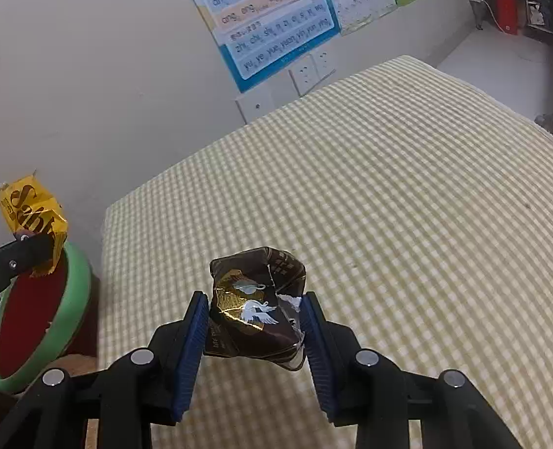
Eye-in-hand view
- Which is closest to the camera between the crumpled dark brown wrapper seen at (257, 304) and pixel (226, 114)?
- the crumpled dark brown wrapper seen at (257, 304)
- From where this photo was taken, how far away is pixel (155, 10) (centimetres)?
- 42.9 centimetres
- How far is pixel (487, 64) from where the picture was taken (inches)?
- 43.9 inches
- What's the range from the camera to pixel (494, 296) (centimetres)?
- 17.4 centimetres
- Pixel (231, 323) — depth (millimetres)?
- 105 millimetres
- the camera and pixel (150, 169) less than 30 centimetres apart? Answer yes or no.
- no
